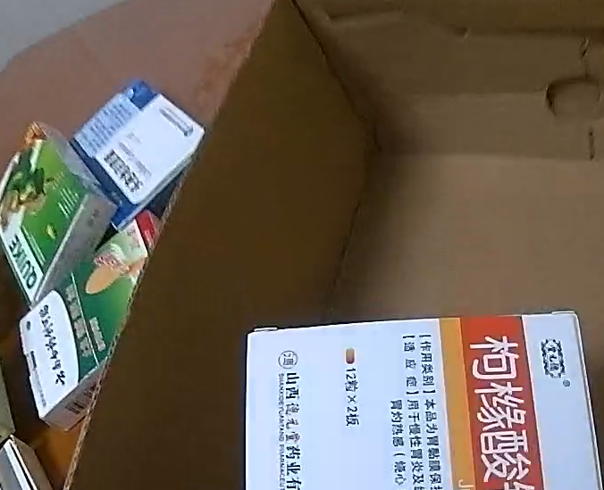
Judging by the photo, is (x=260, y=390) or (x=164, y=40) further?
(x=164, y=40)

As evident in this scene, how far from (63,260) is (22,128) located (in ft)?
0.768

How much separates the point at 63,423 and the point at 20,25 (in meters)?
1.268

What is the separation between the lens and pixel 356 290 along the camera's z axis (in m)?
0.273

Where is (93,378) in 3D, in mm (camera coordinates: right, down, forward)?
(-100, 58, 298)

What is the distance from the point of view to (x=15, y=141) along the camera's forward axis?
1.687 feet

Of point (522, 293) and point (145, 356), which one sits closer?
point (145, 356)

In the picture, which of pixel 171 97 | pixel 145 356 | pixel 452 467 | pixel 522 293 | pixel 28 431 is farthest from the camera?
pixel 171 97

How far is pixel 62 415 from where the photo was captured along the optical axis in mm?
305

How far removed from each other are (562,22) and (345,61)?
84 mm

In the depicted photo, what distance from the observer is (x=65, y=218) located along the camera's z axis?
342 millimetres

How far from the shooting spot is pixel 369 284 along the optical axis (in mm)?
271

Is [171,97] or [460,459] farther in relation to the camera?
[171,97]

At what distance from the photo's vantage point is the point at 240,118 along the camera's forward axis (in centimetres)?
22.2

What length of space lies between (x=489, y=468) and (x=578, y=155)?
0.184 metres

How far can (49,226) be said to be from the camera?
1.156 ft

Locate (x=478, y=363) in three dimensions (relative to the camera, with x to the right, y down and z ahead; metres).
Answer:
(0.035, 0.023, 0.128)

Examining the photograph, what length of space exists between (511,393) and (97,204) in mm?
271

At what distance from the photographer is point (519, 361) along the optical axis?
0.415 feet

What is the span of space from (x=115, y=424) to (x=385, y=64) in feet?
0.540

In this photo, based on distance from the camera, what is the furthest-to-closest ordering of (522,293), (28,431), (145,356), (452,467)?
(28,431), (522,293), (145,356), (452,467)

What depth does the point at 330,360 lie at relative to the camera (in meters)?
0.136

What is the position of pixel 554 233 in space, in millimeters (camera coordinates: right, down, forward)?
(98, -7, 249)
